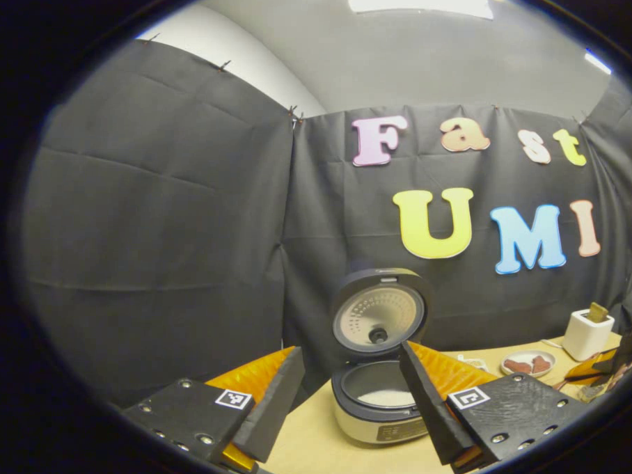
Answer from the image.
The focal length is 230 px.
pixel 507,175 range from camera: 691 mm.
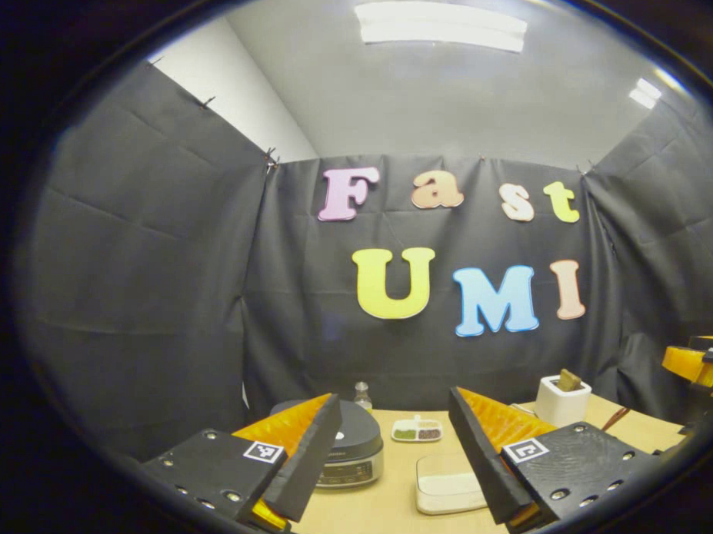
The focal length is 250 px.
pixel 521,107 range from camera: 1608 mm.
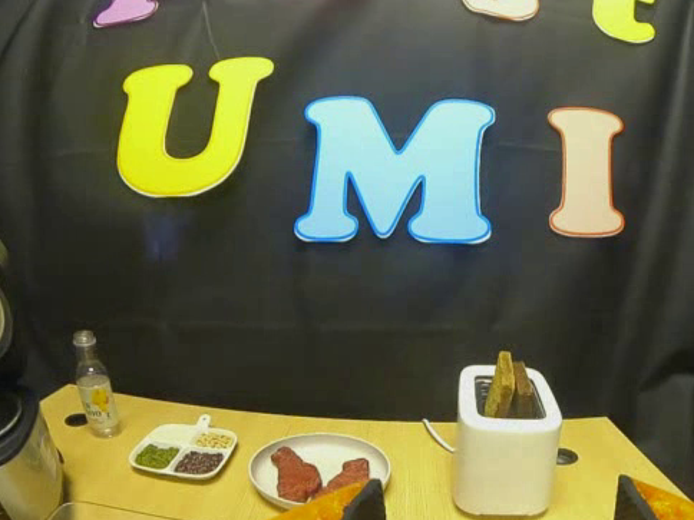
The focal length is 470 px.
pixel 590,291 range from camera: 798 mm.
